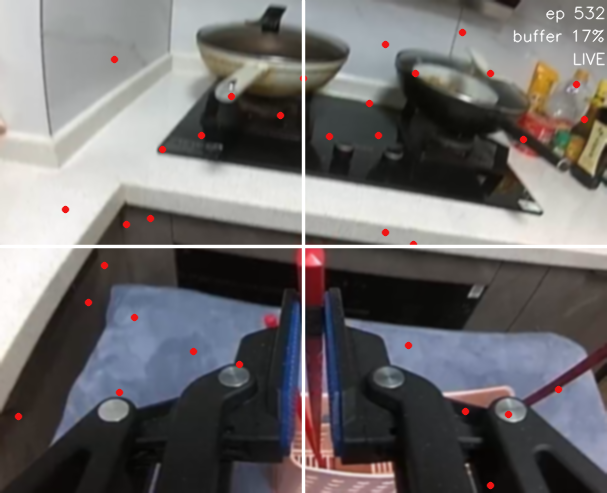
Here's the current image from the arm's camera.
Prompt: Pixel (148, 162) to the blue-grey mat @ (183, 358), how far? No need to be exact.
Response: That's roughly 354 millimeters.

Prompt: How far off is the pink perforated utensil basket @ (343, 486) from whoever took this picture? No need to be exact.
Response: The depth is 260 millimeters.

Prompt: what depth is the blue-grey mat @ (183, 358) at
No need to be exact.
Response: It's 432 millimeters away.

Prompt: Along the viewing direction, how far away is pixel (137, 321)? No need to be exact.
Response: Depth: 453 millimeters.

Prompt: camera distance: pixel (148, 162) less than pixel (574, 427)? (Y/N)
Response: N

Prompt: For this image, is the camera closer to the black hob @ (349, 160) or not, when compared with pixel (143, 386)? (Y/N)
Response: N

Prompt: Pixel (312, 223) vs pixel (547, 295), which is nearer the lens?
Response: Pixel (312, 223), it seems.

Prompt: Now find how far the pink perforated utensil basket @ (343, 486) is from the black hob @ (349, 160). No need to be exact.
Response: They're about 564 millimeters apart.

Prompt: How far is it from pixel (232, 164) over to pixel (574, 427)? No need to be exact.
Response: Approximately 678 millimeters.

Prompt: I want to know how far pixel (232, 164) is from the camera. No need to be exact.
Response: I'd estimate 659 millimeters.

